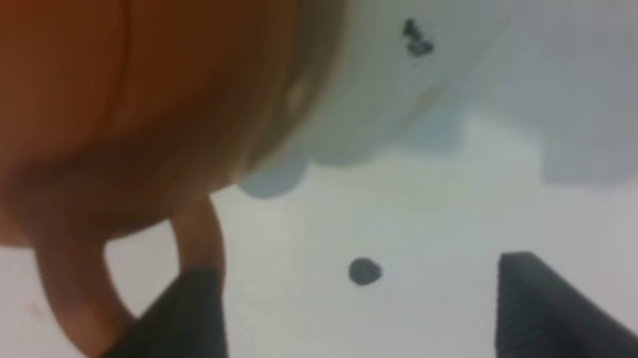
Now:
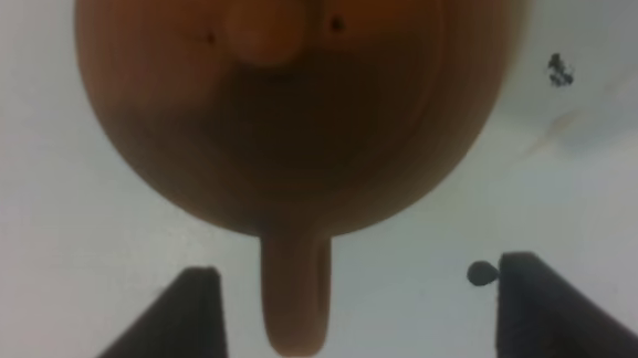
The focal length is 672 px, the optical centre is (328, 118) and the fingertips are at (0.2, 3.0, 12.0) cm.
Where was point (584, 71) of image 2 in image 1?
[443, 36]
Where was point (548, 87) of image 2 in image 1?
[407, 58]
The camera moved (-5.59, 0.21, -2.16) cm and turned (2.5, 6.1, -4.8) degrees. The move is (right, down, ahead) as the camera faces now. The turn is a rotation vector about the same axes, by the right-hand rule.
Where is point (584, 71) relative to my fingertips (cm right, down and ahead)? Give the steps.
Same point in image 1: (443, 36)
Lens distortion: small
Corrected for the turn = (443, 36) rotated by (-2.5, -6.1, 4.8) degrees = (375, 73)
Disparity in x = 375 - 584 = -209 px
Pixels from centre = 375 - 328 = 47 px
Depth = (focal length × move right - pixels from centre × move ahead) / disparity = (672 × (-5.59) - 47 × (-2.16)) / (-209) = (-3756.48 - (-101.52)) / (-209) = -3654.96 / (-209) = 17.5 cm
Right of the camera = (x - centre x) × depth / focal length = (584 - 328) × 17.5 / 672 = 6.7 cm
Down from the camera = (y - centre y) × depth / focal length = (71 - 118) × 17.5 / 672 = -1.2 cm
Offset = (right, down, depth) - fingertips = (6.7, -1.2, 17.5) - (0.2, 3.0, 12.0) = (6.5, -4.2, 5.5) cm
Is that point where the fingertips would close? no
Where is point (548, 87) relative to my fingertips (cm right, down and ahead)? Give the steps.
Same point in image 1: (407, 58)
Lens distortion: small
Corrected for the turn = (407, 58) rotated by (-2.5, -6.1, 4.8) degrees = (339, 92)
Disparity in x = 339 - 548 = -209 px
Pixels from centre = 339 - 328 = 11 px
Depth = (focal length × move right - pixels from centre × move ahead) / disparity = (672 × (-5.59) - 11 × (-2.16)) / (-209) = (-3756.48 - (-23.76)) / (-209) = -3732.72 / (-209) = 17.9 cm
Right of the camera = (x - centre x) × depth / focal length = (548 - 328) × 17.9 / 672 = 5.9 cm
Down from the camera = (y - centre y) × depth / focal length = (87 - 118) × 17.9 / 672 = -0.8 cm
Offset = (right, down, depth) - fingertips = (5.9, -0.8, 17.9) - (0.2, 3.0, 12.0) = (5.7, -3.8, 5.9) cm
Is that point where the fingertips would close? no
